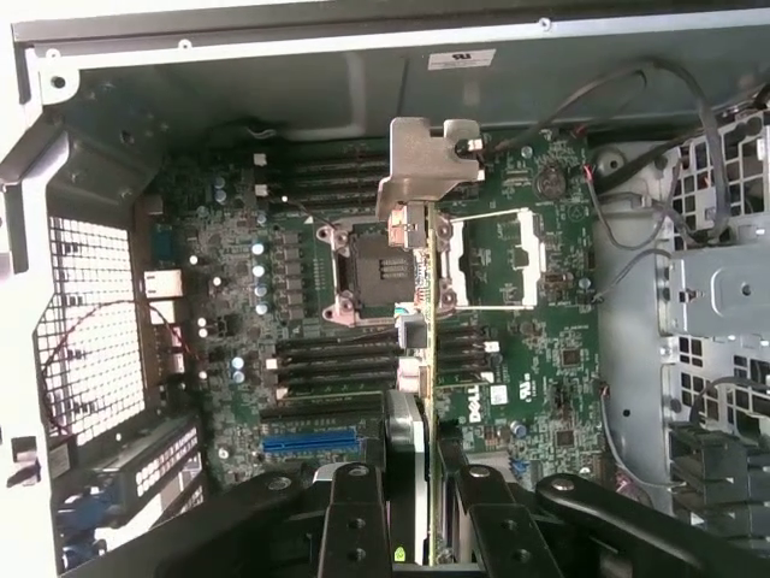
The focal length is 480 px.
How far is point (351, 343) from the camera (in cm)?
33.1
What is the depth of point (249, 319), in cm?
33.1
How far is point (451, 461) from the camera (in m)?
0.123
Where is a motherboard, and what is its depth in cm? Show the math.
Pixel: (301, 282)
Endpoints: (186, 323), (594, 307)
Size in pixels = √((594 − 186)² + (323 − 307)²) = 408 px
Physical size ≈ 28.6 cm
Distance from the camera = focal length × physical size / size in pixels = 480 × 28.6 / 408 = 33.6 cm
